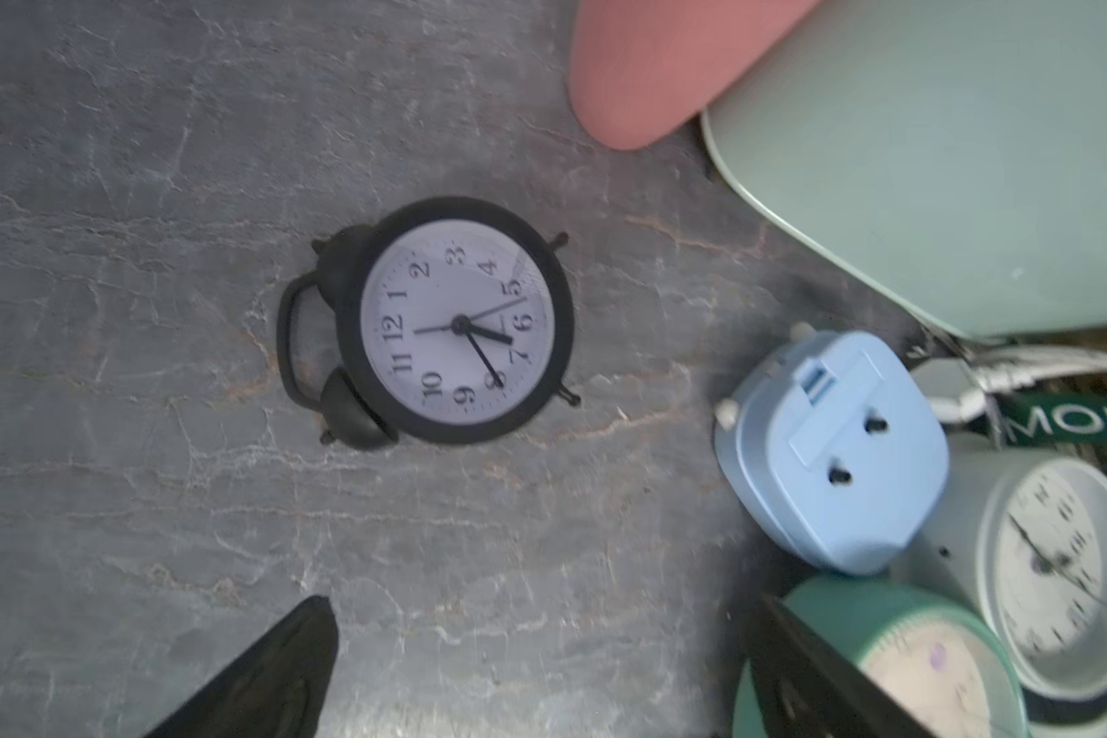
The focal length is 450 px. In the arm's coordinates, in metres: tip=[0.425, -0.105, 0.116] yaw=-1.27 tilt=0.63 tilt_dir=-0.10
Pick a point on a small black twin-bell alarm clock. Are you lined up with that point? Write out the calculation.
Small black twin-bell alarm clock: at (455, 322)
Spot straight below the gripper: (477, 509)
Error right in the image ≈ -0.013 m
Error up in the image ≈ 0.072 m
Image right, in the arm's axes = (cos(yaw), sin(yaw)) = (cos(-1.27), sin(-1.27)) = (0.296, -0.955)
Image up, in the arm's axes = (-sin(yaw), cos(yaw)) = (0.955, 0.296)
Move = error right * image right + error up * image up = -0.013 * (0.296, -0.955) + 0.072 * (0.955, 0.296) = (0.065, 0.034) m
Target = tip + move = (0.425, -0.105) + (0.065, 0.034) = (0.490, -0.071) m
Distance to move = sqrt(0.065^2 + 0.034^2) = 0.073 m
Lined up (within 0.02 m)? 0.073 >= 0.02, so no
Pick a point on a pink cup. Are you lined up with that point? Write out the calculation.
Pink cup: at (661, 58)
Spot straight below the gripper: (477, 509)
Error right in the image ≈ 0.053 m
Error up in the image ≈ 0.153 m
Image right, in the arm's axes = (cos(yaw), sin(yaw)) = (cos(-1.27), sin(-1.27)) = (0.296, -0.955)
Image up, in the arm's axes = (-sin(yaw), cos(yaw)) = (0.955, 0.296)
Move = error right * image right + error up * image up = 0.053 * (0.296, -0.955) + 0.153 * (0.955, 0.296) = (0.162, -0.005) m
Target = tip + move = (0.425, -0.105) + (0.162, -0.005) = (0.587, -0.110) m
Distance to move = sqrt(0.162^2 + (-0.005)^2) = 0.162 m
Lined up (within 0.02 m)? 0.162 >= 0.02, so no
